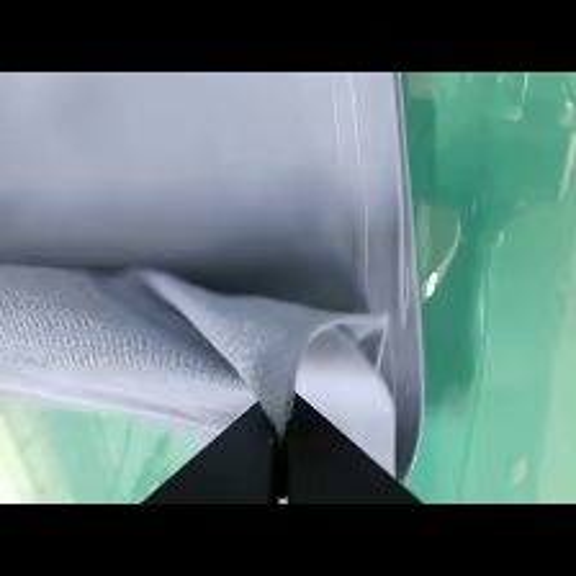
Prompt: What is the true 3D distance from the surface at (273, 461) to the surface at (302, 412)?
Response: About 27 millimeters.

Prompt: What is the true 3D distance from the surface at (307, 479) to the surface at (253, 453)?
Response: About 13 millimeters.

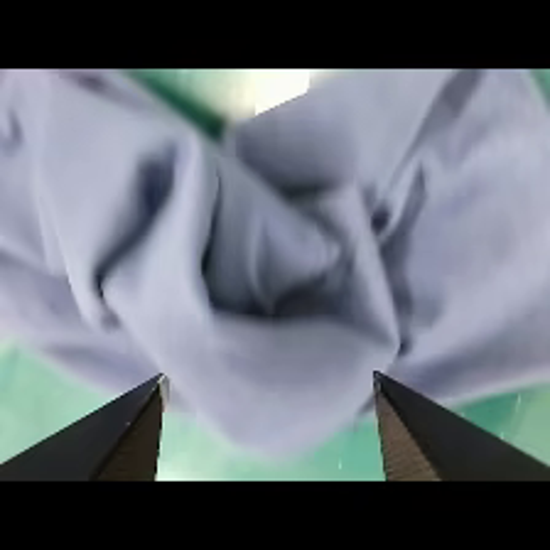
Prompt: What is the true 3D distance from the surface at (457, 160) to the surface at (462, 126)?
Response: About 13 millimeters.

Prompt: What is the true 3D distance from the surface at (342, 310) to the surface at (344, 266)?
Response: About 19 millimeters.

